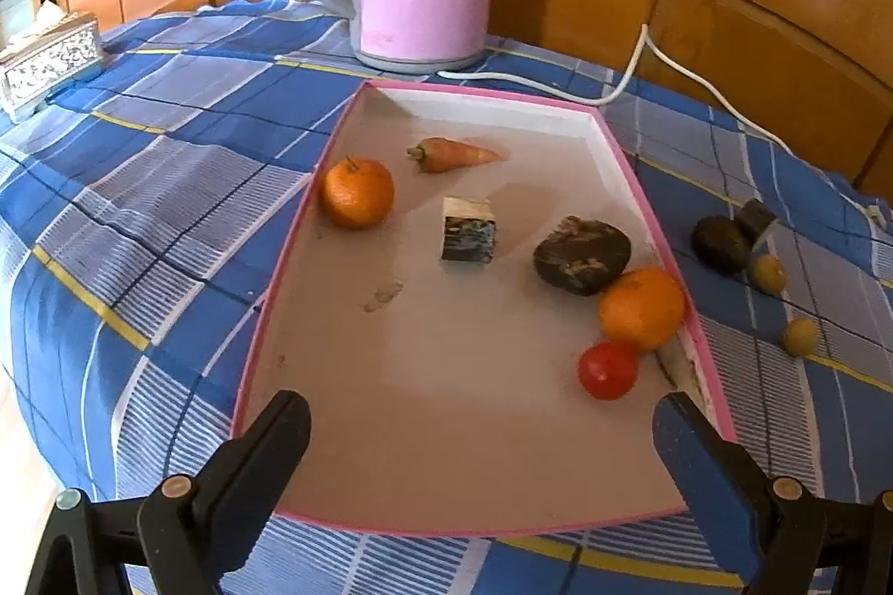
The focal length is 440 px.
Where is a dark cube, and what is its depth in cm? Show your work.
Location: (468, 228)
Endpoints: (465, 262), (471, 199)
Apparent size = sqrt((471 - 465)^2 + (262 - 199)^2) = 63 px
True size: about 3.1 cm
Distance from the camera = focal length * true size / apparent size = 440 * 3.1 / 63 = 21.7 cm
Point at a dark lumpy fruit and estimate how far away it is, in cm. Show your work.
Location: (582, 255)
Endpoints: (552, 286), (612, 226)
Apparent size = sqrt((612 - 552)^2 + (286 - 226)^2) = 85 px
True size: about 4.1 cm
Distance from the camera = focal length * true size / apparent size = 440 * 4.1 / 85 = 21.2 cm
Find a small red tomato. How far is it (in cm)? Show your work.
Location: (607, 370)
Endpoints: (603, 401), (611, 340)
Apparent size = sqrt((611 - 603)^2 + (401 - 340)^2) = 62 px
True size: about 2.6 cm
Distance from the camera = focal length * true size / apparent size = 440 * 2.6 / 62 = 18.5 cm
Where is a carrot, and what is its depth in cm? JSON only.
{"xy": [452, 155], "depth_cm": 27.1}
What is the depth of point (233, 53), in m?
0.408
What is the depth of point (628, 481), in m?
0.156
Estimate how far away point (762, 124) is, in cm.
47.4
